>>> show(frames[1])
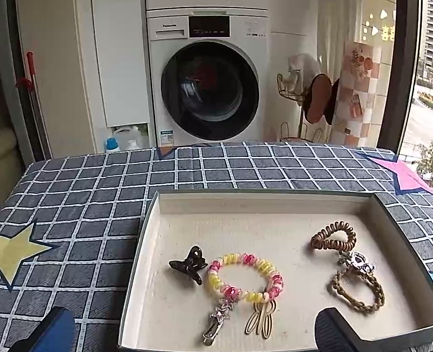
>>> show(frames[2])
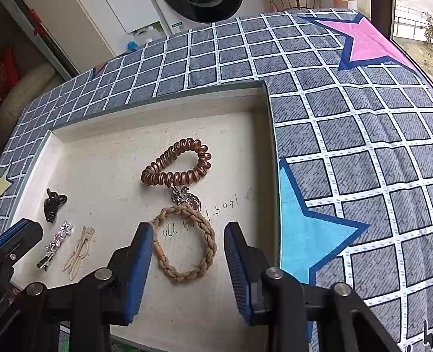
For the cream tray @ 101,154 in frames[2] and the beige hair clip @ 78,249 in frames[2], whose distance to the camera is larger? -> the cream tray
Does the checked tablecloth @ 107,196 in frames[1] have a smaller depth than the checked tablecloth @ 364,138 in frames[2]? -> no
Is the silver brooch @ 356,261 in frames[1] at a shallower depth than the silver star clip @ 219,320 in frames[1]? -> no
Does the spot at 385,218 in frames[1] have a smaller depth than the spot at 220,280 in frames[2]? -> no
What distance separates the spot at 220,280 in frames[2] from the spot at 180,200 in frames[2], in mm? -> 69 millimeters
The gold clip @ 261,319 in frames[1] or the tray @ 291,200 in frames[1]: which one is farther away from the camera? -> the tray
